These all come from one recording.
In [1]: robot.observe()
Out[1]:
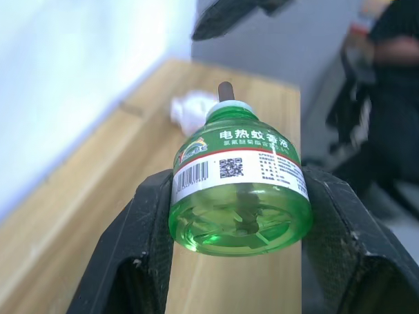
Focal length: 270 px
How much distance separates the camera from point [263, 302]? 23.7cm
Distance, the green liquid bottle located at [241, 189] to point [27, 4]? 26.3cm
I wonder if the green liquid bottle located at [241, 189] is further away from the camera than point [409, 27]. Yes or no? no
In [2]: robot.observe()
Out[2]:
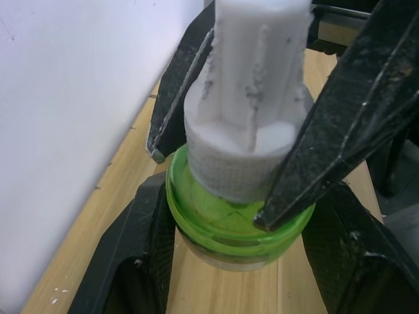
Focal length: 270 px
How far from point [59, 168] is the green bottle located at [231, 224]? 21.5cm
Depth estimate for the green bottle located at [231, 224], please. 6.7cm
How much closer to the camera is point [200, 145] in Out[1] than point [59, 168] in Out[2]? 15.4cm
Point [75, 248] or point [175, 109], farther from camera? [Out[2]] point [75, 248]
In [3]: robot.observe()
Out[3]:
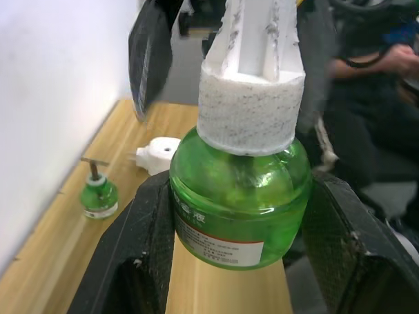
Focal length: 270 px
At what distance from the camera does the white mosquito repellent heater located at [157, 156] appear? 37.2cm
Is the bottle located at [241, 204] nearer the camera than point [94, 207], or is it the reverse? the bottle located at [241, 204]
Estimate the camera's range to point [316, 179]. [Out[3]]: 7.9cm
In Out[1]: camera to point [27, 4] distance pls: 22.6cm
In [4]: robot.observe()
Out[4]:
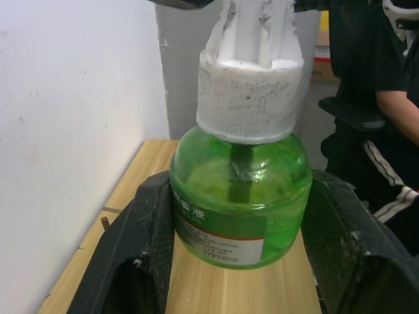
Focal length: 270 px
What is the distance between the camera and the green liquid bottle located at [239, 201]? 6.7cm
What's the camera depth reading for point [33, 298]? 28.0cm
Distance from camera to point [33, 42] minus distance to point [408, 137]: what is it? -52.7cm
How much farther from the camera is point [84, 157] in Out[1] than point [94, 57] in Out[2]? 7.4cm
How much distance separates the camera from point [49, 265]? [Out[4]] 30.0cm
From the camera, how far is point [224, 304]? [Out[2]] 20.8cm
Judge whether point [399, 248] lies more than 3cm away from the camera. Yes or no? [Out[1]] yes
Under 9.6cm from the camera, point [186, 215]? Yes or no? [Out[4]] yes
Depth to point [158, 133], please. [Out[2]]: 6.9cm
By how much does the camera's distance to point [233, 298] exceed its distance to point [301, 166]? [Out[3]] 20.0cm
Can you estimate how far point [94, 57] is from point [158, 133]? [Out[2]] 23.1cm
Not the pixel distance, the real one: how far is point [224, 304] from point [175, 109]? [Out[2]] 18.9cm
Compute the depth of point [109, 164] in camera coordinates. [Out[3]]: 41.2cm
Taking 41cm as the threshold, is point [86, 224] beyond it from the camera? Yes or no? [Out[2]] no
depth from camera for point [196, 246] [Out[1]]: 8.6cm
